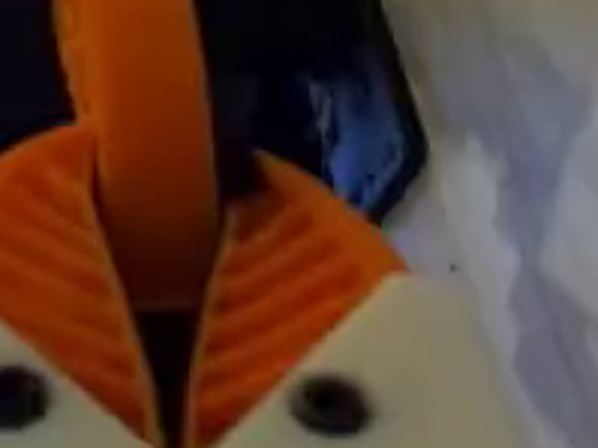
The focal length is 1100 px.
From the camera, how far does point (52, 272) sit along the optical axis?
16.7 cm

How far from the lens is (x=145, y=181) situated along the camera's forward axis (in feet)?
0.584

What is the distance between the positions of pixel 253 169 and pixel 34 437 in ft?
0.206

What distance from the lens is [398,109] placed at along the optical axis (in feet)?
1.443

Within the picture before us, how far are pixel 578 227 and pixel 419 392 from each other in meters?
0.208

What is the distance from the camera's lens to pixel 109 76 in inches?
7.03

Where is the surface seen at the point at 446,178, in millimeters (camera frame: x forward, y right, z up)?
(424, 54, 18)

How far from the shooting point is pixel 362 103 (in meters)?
0.467

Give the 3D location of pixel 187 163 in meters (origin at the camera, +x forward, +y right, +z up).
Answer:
(0.179, -0.018, 0.010)

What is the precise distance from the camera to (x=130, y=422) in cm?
15.2

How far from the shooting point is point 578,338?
0.355 m

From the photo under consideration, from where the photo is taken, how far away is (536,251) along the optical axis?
0.372 m

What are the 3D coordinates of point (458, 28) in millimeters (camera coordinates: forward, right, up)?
(404, 57, 71)

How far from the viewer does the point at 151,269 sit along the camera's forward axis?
17.8 centimetres

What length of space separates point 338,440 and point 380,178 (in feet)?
1.036

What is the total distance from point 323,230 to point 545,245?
202 millimetres

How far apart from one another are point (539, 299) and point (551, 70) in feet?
0.243

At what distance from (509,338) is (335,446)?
0.256 meters
